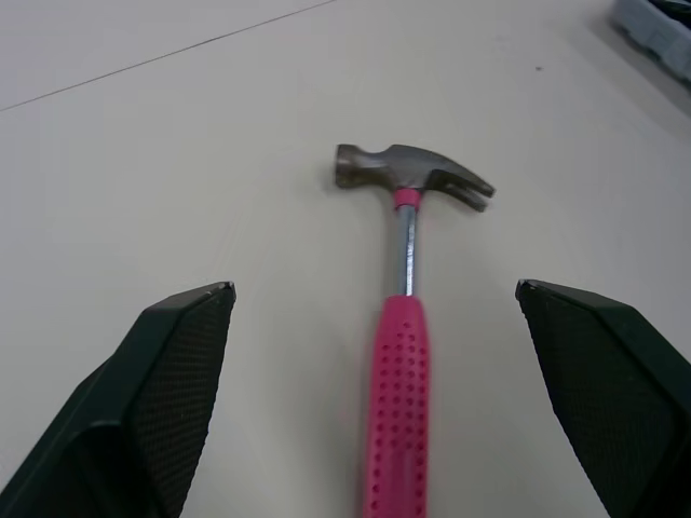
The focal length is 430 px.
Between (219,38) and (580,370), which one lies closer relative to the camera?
(580,370)

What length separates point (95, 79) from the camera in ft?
0.80

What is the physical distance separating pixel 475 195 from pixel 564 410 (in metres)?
0.12

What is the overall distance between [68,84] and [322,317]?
0.21m

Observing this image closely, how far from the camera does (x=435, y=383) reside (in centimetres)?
14.7

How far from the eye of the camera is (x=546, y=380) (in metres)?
0.09

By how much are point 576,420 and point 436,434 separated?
6.9 cm

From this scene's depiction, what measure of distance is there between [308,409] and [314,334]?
0.03 metres

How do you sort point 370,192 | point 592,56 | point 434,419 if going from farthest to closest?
point 592,56 > point 370,192 > point 434,419

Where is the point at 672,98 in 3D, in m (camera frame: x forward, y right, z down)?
(0.213, 0.165, -0.080)

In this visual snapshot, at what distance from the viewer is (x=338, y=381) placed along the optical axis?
151mm

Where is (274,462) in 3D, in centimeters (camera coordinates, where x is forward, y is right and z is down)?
(13.8, -2.3, 6.7)

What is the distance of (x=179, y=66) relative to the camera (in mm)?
245

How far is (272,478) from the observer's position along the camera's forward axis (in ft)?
0.45

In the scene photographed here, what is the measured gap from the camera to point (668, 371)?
0.197ft

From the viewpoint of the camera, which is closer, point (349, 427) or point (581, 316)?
point (581, 316)

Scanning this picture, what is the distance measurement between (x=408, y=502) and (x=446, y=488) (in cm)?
1.3

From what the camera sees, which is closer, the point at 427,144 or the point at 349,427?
the point at 349,427

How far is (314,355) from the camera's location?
15.6 cm

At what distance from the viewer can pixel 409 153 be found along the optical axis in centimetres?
18.6

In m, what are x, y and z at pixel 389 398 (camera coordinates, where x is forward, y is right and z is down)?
(0.139, 0.014, 0.046)

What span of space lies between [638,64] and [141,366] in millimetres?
276

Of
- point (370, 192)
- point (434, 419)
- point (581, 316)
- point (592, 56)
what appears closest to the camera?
point (581, 316)
